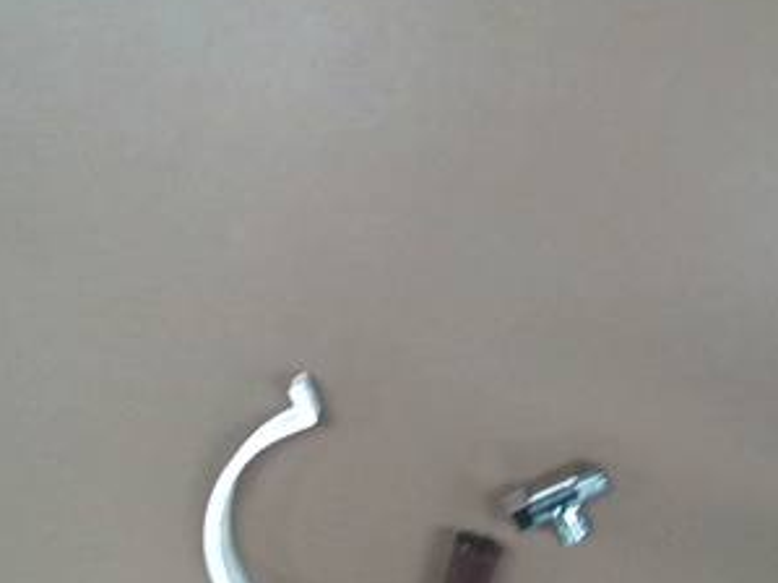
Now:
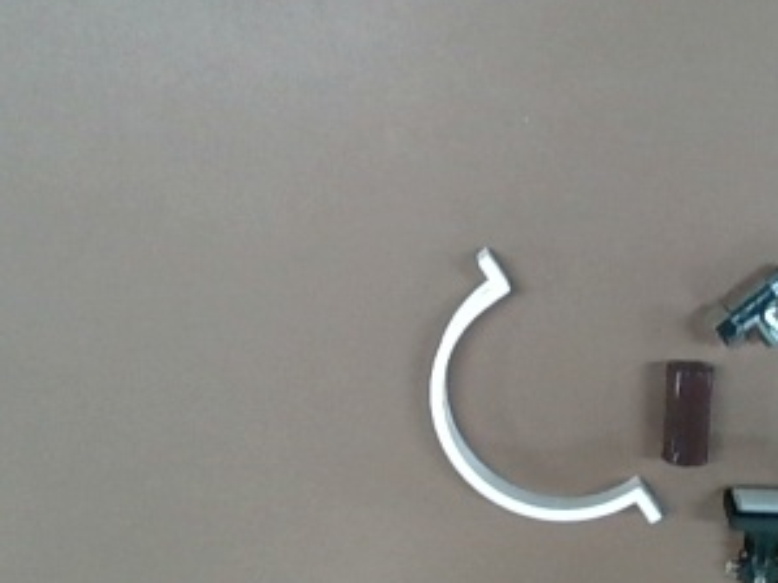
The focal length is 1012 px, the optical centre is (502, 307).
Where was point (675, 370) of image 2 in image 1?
[464, 542]
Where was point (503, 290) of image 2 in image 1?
[311, 420]
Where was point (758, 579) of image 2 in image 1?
out of view
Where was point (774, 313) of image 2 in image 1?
[575, 510]
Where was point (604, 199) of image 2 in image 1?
[436, 355]
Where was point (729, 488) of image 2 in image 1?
out of view
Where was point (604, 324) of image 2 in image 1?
[406, 478]
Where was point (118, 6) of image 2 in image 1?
out of view
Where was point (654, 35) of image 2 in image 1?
[524, 208]
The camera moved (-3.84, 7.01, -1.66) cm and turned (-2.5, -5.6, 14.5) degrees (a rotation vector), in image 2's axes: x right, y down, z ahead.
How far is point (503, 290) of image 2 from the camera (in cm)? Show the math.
Same point in image 1: (311, 420)
Lens distortion: small
With the camera's turn undone = (311, 420) rotated by (2.5, 5.6, -14.5) degrees = (440, 406)
Shift in y = 406 - 290 = 116 px
Pixels from centre = 406 - 307 = 99 px
Depth = (focal length * move down - pixels from centre * move ahead) / shift = (1012 * 7.01 - 99 * (-1.66)) / 116 = (7094.12 - (-164.34)) / 116 = 7258.46 / 116 = 62.6 cm
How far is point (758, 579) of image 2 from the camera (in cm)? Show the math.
Same point in image 1: out of view, so can't triangulate
Depth: about 64.2 cm
